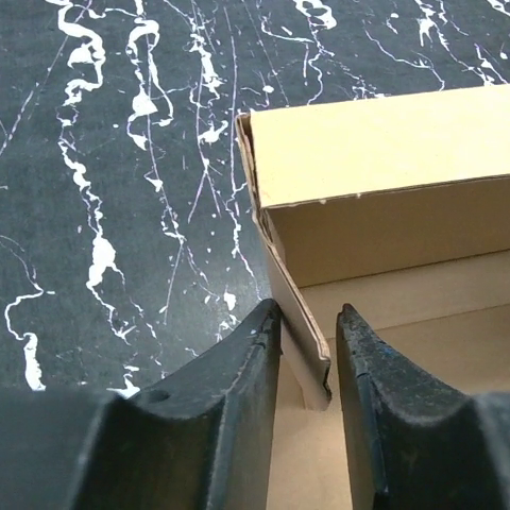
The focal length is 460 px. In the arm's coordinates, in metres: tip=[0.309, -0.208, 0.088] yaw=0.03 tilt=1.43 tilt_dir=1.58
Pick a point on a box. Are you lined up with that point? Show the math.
Box: pixel (477, 211)
Going straight down, the gripper lands at: (287, 380)
Offset right in the picture ≈ 0.053 m
Offset up in the picture ≈ 0.029 m
Picture right, in the arm's axes = (cos(yaw), sin(yaw)) = (cos(0.03), sin(0.03)) = (1.000, 0.030)
Picture up, in the arm's axes = (-sin(yaw), cos(yaw)) = (-0.030, 1.000)
Move = offset right * picture right + offset up * picture up = 0.053 * (1.000, 0.030) + 0.029 * (-0.030, 1.000) = (0.052, 0.031) m
Goal = tip + move = (0.309, -0.208) + (0.052, 0.031) = (0.361, -0.177) m
Distance to move = sqrt(0.052^2 + 0.031^2) = 0.061 m
Lined up (within 0.02 m)? 0.061 >= 0.02, so no
